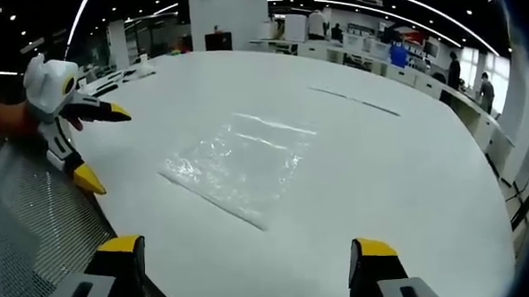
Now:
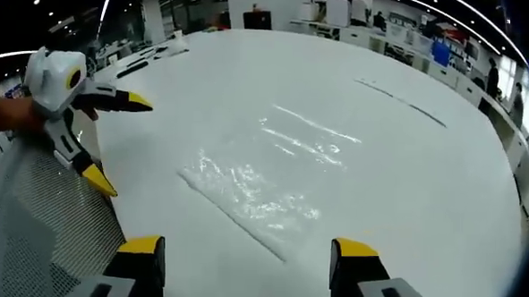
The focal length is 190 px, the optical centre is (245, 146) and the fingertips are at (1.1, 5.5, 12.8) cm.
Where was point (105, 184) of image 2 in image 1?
[95, 182]
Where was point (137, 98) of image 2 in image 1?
[118, 109]
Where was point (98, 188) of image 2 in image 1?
[88, 187]
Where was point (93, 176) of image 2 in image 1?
[85, 175]
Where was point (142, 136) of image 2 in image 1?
[122, 143]
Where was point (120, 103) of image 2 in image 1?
[103, 113]
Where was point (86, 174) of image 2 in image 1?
[78, 173]
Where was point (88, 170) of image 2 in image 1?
[79, 169]
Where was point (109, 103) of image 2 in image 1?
[94, 113]
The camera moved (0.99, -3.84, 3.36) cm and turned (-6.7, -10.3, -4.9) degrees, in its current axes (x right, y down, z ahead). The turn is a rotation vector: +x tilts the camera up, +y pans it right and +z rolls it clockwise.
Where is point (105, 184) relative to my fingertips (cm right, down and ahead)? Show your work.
Same point in image 1: (95, 182)
Lens distortion: too large to triangulate
Depth by eye: about 17.0 cm
Right of the camera: about -16.1 cm
Down from the camera: about 4.3 cm
From the fingertips = (right, down, depth) - fingertips = (-16.1, 4.3, 17.0) - (1.1, 5.5, 12.8) = (-17.2, -1.2, 4.2) cm
Between the fingers? no
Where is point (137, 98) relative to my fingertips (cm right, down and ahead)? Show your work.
Same point in image 1: (118, 109)
Lens distortion: too large to triangulate
Depth by eye: about 25.2 cm
Right of the camera: about -16.8 cm
Down from the camera: about -7.5 cm
From the fingertips = (right, down, depth) - fingertips = (-16.8, -7.5, 25.2) - (1.1, 5.5, 12.8) = (-17.9, -13.0, 12.4) cm
Between the fingers? no
